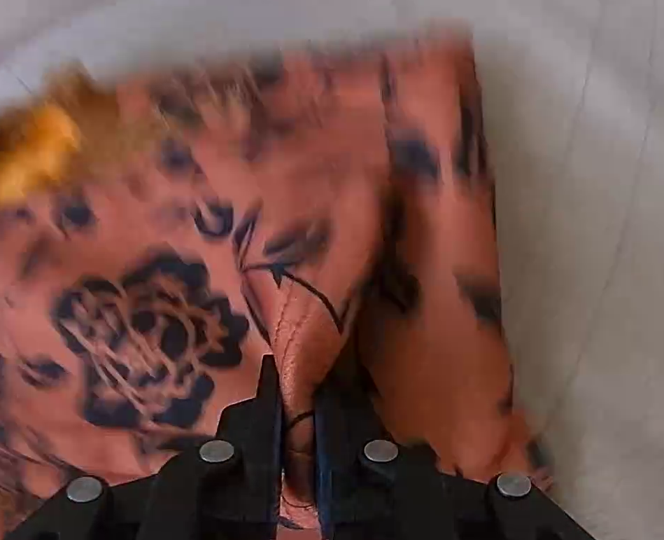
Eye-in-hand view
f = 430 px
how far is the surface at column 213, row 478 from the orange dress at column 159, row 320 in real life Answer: About 8.7 centimeters apart.
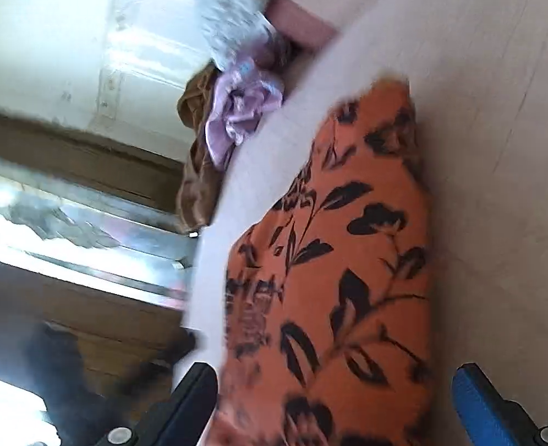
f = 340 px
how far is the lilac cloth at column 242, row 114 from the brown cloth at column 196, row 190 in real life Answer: About 26.3 centimeters apart.
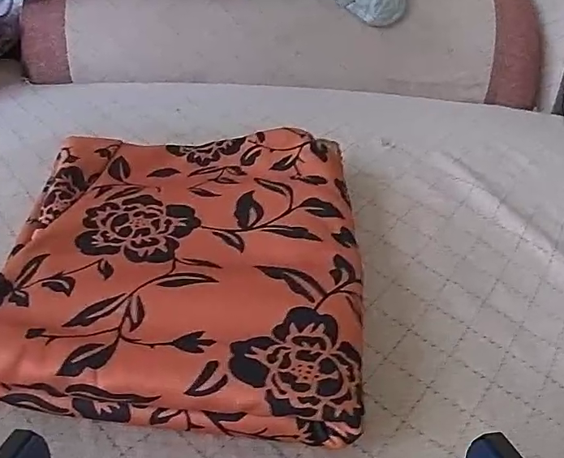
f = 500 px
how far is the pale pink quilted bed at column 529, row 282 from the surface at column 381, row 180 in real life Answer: About 17.4 centimeters apart.
